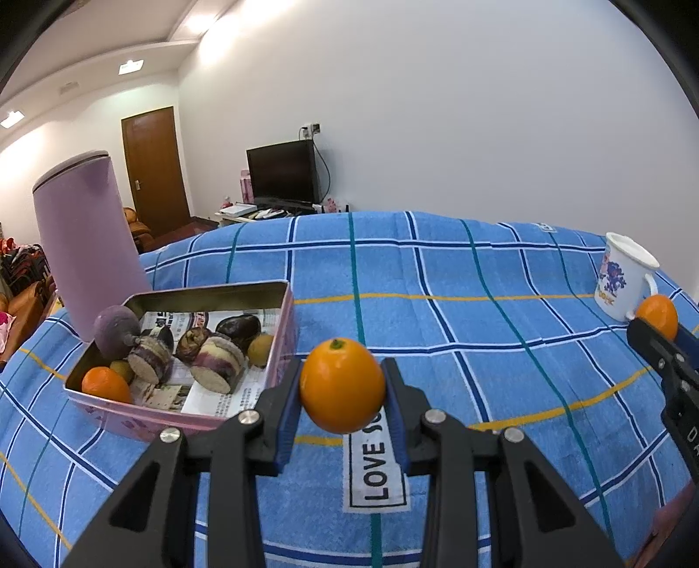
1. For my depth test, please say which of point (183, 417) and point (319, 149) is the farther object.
Point (319, 149).
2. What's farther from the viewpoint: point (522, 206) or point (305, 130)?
Point (305, 130).
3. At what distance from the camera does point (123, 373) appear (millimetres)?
Roughly 181 mm.
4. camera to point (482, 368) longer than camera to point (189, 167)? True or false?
False.
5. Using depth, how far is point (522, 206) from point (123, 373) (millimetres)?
Roughly 1419 mm.
